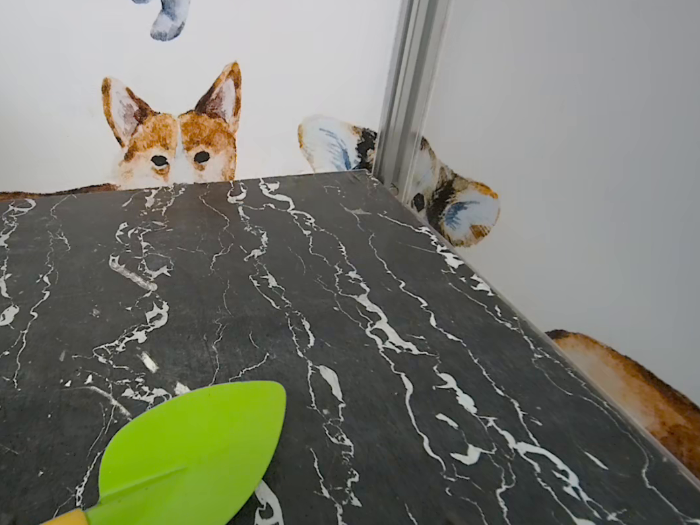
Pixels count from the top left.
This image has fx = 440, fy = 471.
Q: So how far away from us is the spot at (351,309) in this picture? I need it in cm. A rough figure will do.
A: 33 centimeters
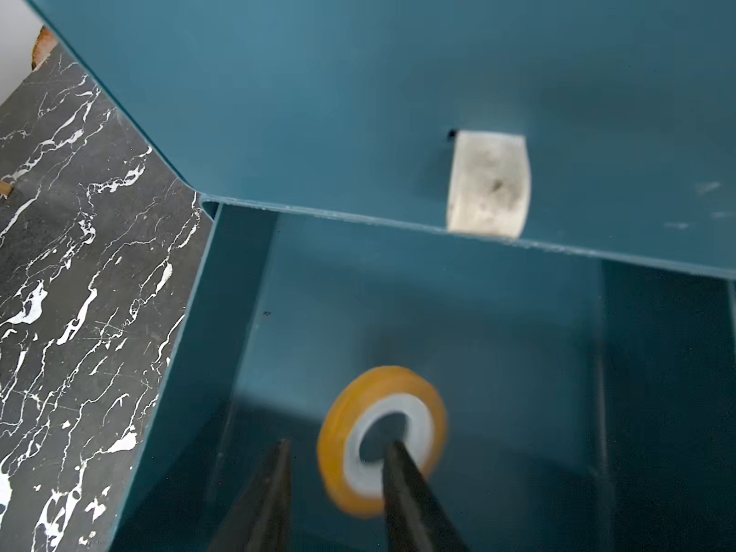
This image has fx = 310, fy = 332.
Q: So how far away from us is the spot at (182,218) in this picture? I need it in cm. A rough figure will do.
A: 29 centimeters
